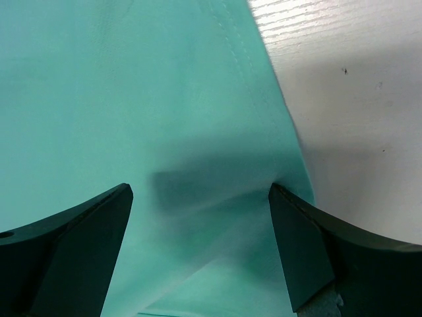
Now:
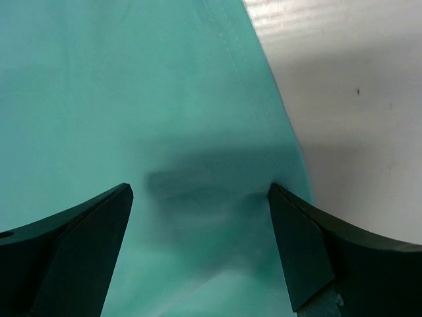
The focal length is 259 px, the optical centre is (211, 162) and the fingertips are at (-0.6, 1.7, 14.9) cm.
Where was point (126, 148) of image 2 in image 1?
[129, 146]
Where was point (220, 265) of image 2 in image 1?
[215, 257]
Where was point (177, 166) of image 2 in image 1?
[180, 166]
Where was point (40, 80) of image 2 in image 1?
[42, 73]
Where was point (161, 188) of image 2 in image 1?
[164, 187]
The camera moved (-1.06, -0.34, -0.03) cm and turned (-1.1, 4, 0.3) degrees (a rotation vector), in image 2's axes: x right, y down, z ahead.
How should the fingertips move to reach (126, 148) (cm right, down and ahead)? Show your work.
In image 1: (129, 146)
Lens distortion: small
Corrected for the turn = (129, 146) rotated by (1.1, -4, -0.3) degrees = (108, 141)
Shift in x = 108 - 126 = -18 px
Pixels from centre = 108 - 211 = -103 px
Depth = (focal length * move right - pixels from centre * move ahead) / shift = (259 * (-1.06) - (-103) * (-0.03)) / (-18) = (-274.54 - 3.09) / (-18) = -277.63 / (-18) = 15.4 cm
Right of the camera = (x - centre x) * depth / focal length = (126 - 211) * 15.4 / 259 = -5.1 cm
Down from the camera = (y - centre y) * depth / focal length = (148 - 162) * 15.4 / 259 = -0.8 cm
Offset = (right, down, depth) - fingertips = (-5.1, -0.8, 15.4) - (-0.6, 1.7, 14.9) = (-4.5, -2.5, 0.5) cm
Would closing now pinch that exact spot? no
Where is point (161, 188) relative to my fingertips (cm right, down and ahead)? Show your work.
In image 1: (164, 187)
Lens distortion: small
Corrected for the turn = (164, 187) rotated by (1.1, -4, -0.3) degrees = (145, 183)
Shift in x = 145 - 161 = -16 px
Pixels from centre = 145 - 211 = -66 px
Depth = (focal length * move right - pixels from centre * move ahead) / shift = (259 * (-1.06) - (-66) * (-0.03)) / (-16) = (-274.54 - 1.98) / (-16) = -276.52 / (-16) = 17.3 cm
Right of the camera = (x - centre x) * depth / focal length = (161 - 211) * 17.3 / 259 = -3.3 cm
Down from the camera = (y - centre y) * depth / focal length = (188 - 162) * 17.3 / 259 = 1.7 cm
Offset = (right, down, depth) - fingertips = (-3.3, 1.7, 17.3) - (-0.6, 1.7, 14.9) = (-2.7, 0.0, 2.4) cm
Would closing now pinch that exact spot? no
